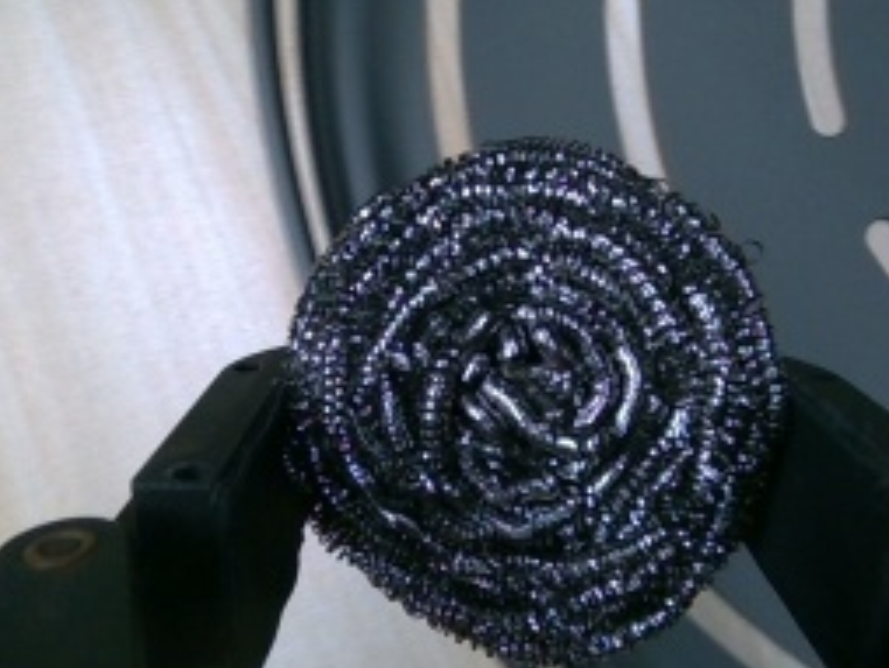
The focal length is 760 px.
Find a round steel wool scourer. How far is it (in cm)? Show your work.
Pixel: (537, 393)
Endpoints: (308, 283), (746, 502)
Span in the image = √((746 - 308)² + (502 - 283)²) = 490 px
Physical span ≈ 4.8 cm
Distance = focal length × physical span / span in the image = 760 × 4.8 / 490 = 7.4 cm
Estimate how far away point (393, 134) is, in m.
0.171
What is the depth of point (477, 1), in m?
0.169
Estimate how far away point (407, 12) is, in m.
0.170
